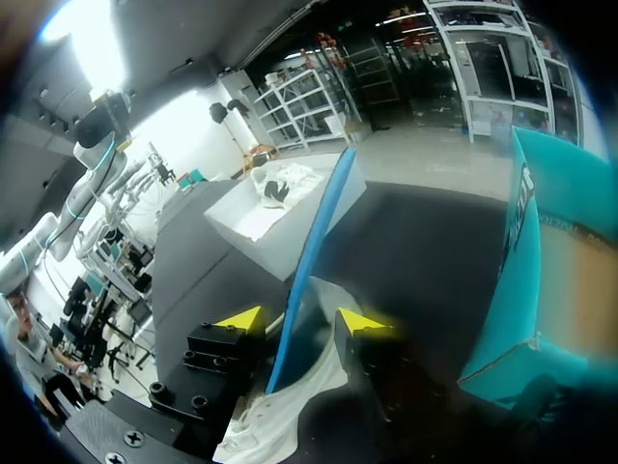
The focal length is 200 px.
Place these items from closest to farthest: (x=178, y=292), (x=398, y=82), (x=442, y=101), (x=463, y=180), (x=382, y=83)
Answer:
(x=178, y=292), (x=463, y=180), (x=442, y=101), (x=398, y=82), (x=382, y=83)

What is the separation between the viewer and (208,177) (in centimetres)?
418.2

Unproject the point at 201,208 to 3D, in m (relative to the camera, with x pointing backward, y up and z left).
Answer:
(-1.131, 0.159, 0.616)

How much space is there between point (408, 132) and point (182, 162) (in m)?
4.42

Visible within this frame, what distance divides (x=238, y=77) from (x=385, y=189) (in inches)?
216.70

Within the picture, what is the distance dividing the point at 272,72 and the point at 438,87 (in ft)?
10.95

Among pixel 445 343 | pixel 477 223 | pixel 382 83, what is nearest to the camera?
pixel 445 343

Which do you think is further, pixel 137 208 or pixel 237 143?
pixel 237 143

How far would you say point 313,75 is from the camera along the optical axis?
3.00m

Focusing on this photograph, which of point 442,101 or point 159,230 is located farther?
point 442,101

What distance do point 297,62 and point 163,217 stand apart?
4.36m

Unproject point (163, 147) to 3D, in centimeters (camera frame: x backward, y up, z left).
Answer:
(-332.9, 185.7, 296.4)

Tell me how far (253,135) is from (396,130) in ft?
11.06

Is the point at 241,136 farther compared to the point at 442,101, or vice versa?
the point at 241,136

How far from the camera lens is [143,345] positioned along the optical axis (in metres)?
1.31

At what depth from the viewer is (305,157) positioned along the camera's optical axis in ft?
1.75

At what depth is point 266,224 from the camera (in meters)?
0.55

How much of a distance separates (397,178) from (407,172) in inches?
6.11

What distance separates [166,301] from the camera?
520 millimetres

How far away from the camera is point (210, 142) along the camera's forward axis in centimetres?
399.4

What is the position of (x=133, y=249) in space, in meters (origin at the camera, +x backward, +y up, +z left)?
(-2.825, -0.286, 3.132)

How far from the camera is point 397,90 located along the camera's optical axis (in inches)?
135.24

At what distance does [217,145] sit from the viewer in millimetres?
4112
